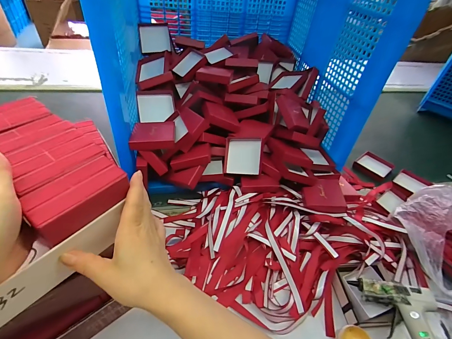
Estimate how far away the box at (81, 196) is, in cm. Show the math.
Opposite edges: (31, 224), (127, 175)
True size: about 11.0 cm
Size in pixels = sqrt((127 - 31)^2 + (224 - 175)^2) = 108 px
Focal length: about 240 px
Depth = focal length * true size / size in pixels = 240 * 11.0 / 108 = 24.4 cm
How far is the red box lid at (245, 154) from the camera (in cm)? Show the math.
Opposite edges: (225, 156), (261, 156)
True size: about 8.7 cm
Size in pixels = 261 - 225 = 36 px
Depth = focal length * true size / size in pixels = 240 * 8.7 / 36 = 58.0 cm
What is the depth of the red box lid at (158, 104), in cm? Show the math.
Opposite edges: (137, 105), (175, 105)
True size: about 9.8 cm
Size in pixels = 175 - 137 = 38 px
Depth = focal length * true size / size in pixels = 240 * 9.8 / 38 = 61.9 cm
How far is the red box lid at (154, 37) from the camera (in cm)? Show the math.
Opposite edges: (139, 38), (171, 38)
True size: about 10.0 cm
Size in pixels = 171 - 139 = 32 px
Depth = focal length * true size / size in pixels = 240 * 10.0 / 32 = 75.0 cm
